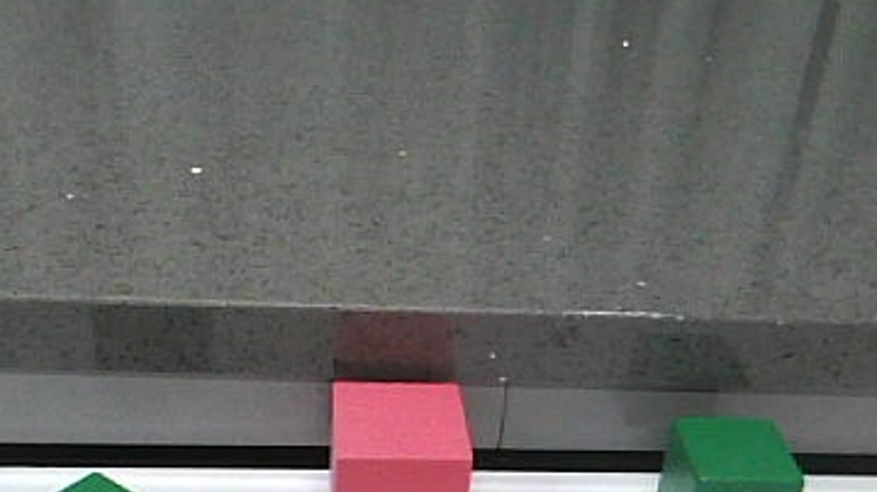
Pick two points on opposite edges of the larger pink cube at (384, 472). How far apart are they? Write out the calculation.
Physical span: about 5.9 cm
Opposite edges: (332, 472), (471, 472)
Span in pixels = 471 - 332 = 139 px
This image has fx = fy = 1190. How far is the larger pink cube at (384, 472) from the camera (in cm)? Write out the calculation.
Distance from the camera = focal length * physical span / span in pixels = 1190 * 5.9 / 139 = 50.5 cm
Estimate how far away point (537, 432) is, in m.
0.593
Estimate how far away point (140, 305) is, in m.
0.540
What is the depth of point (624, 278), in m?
0.586
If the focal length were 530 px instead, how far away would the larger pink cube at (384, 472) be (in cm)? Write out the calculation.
Distance from the camera = focal length * physical span / span in pixels = 530 * 5.9 / 139 = 22.5 cm
